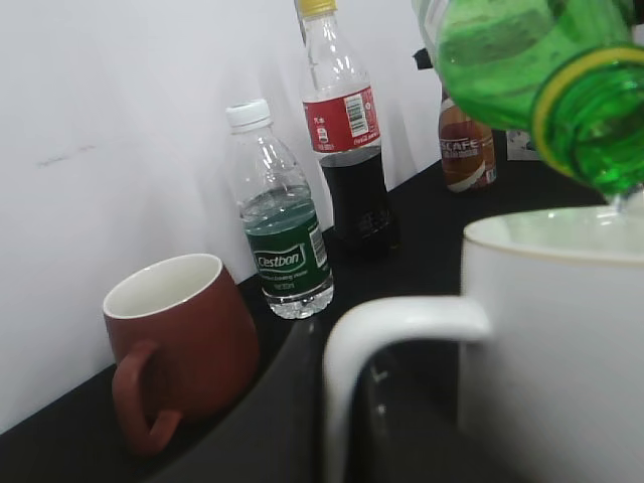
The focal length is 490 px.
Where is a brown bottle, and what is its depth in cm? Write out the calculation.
Position in the image: (466, 138)
Endpoints: (440, 143), (492, 137)
Size in pixels = sqrt((492 - 440)^2 + (143 - 137)^2) = 52 px
Real size: about 5.0 cm
Distance from the camera = focal length * real size / size in pixels = 490 * 5.0 / 52 = 47.1 cm
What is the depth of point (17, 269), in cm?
33.7
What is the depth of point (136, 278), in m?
0.321
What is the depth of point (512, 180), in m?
0.506
